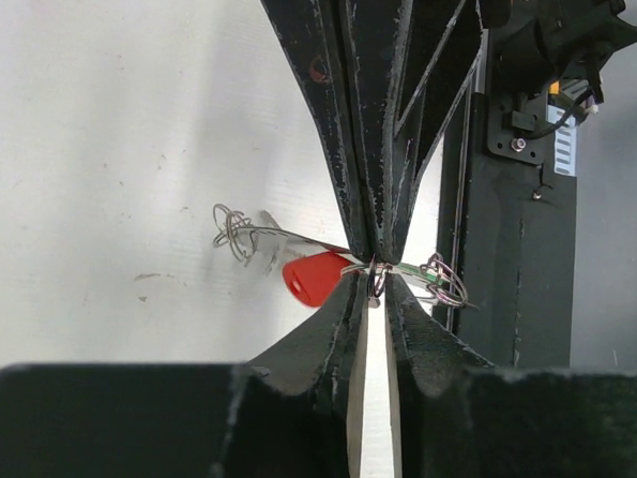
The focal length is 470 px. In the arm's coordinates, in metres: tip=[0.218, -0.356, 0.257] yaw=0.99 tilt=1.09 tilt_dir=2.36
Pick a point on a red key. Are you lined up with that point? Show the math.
Red key: at (315, 278)
Where the gripper would land, going straight down: (273, 299)
Gap right in the picture: about 0.033 m
Gap up in the picture: about 0.018 m
Picture right, in the arm's axes = (cos(yaw), sin(yaw)) = (cos(0.99), sin(0.99)) = (0.549, 0.836)
Picture up, in the arm's axes = (-sin(yaw), cos(yaw)) = (-0.836, 0.549)
Move = gap right * picture right + gap up * picture up = 0.033 * (0.549, 0.836) + 0.018 * (-0.836, 0.549) = (0.003, 0.037) m
Target = tip + move = (0.218, -0.356) + (0.003, 0.037) = (0.221, -0.319) m
Distance to move = sqrt(0.003^2 + 0.037^2) = 0.037 m
Lined up (within 0.02 m)? 0.037 >= 0.02, so no
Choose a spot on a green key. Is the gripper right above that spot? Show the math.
Green key: at (436, 275)
Where the gripper would land, going straight down: (273, 299)
Gap right in the picture: about 0.144 m
Gap up in the picture: about 0.023 m
Picture right, in the arm's axes = (cos(yaw), sin(yaw)) = (cos(0.99), sin(0.99)) = (0.549, 0.836)
Picture up, in the arm's axes = (-sin(yaw), cos(yaw)) = (-0.836, 0.549)
Move = gap right * picture right + gap up * picture up = 0.144 * (0.549, 0.836) + 0.023 * (-0.836, 0.549) = (0.060, 0.133) m
Target = tip + move = (0.218, -0.356) + (0.060, 0.133) = (0.278, -0.223) m
Distance to move = sqrt(0.060^2 + 0.133^2) = 0.146 m
Lined up (within 0.02 m)? 0.146 >= 0.02, so no
